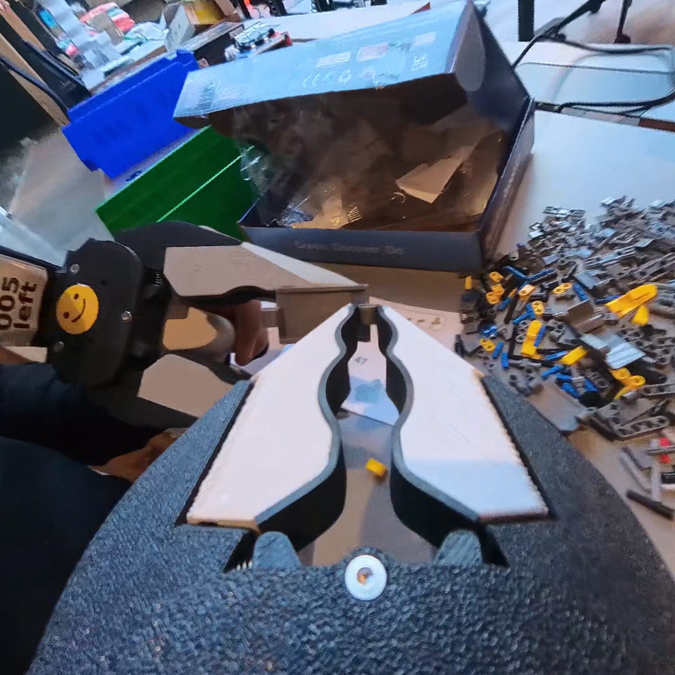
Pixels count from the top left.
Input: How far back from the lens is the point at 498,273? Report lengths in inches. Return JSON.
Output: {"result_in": 13.7}
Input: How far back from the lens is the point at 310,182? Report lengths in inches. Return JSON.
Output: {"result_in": 18.0}
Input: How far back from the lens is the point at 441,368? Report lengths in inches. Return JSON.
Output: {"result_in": 3.9}
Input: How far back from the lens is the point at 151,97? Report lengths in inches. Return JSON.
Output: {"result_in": 28.9}
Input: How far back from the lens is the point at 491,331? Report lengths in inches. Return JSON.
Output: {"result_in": 12.2}
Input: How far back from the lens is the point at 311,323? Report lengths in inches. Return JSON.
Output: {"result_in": 6.3}
